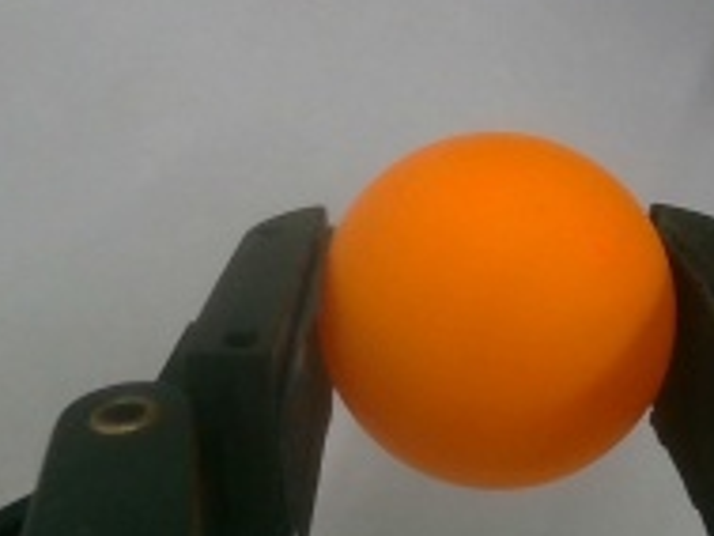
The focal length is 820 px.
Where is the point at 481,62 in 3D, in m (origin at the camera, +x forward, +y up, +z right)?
(0.226, 0.058, 0.035)

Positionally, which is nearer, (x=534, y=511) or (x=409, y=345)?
(x=409, y=345)

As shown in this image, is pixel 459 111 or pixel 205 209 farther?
pixel 459 111

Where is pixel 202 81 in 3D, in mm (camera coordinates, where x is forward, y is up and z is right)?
(202, 46, -38)

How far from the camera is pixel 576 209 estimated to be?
0.237ft

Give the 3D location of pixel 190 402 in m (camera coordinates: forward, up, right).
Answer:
(0.073, -0.012, -0.014)

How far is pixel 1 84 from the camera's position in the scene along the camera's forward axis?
0.190 meters

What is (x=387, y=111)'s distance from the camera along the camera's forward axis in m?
0.209

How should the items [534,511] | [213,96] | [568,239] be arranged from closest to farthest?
[568,239], [534,511], [213,96]

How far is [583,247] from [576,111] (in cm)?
16.5

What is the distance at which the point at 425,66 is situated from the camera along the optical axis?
220mm

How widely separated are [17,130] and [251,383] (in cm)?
13.7

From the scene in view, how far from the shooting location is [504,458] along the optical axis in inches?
2.93

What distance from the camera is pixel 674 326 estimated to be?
0.082m

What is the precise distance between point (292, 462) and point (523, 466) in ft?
0.070

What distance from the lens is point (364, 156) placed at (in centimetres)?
20.1

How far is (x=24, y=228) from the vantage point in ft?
0.570

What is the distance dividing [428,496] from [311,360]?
86 millimetres

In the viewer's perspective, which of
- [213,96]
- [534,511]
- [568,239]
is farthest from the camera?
[213,96]

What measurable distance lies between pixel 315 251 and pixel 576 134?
0.146 metres

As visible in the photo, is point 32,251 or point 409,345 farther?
point 32,251

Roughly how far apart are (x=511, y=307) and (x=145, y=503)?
3.2 centimetres

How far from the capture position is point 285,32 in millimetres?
216
